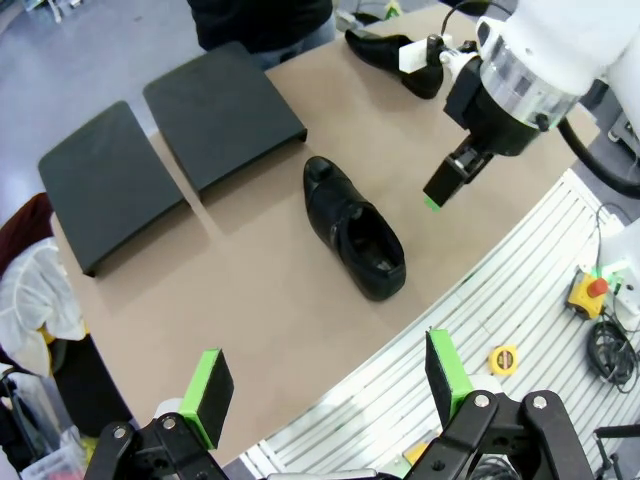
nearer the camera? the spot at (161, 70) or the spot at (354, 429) the spot at (354, 429)
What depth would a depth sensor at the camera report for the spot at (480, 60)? roughly 26.7 centimeters
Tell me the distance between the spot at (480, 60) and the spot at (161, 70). roughly 227.5 centimeters
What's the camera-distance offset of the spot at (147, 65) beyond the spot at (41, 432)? roughly 90.1 centimeters
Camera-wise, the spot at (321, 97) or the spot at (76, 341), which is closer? the spot at (321, 97)
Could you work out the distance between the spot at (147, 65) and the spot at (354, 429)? roughly 240.6 centimeters
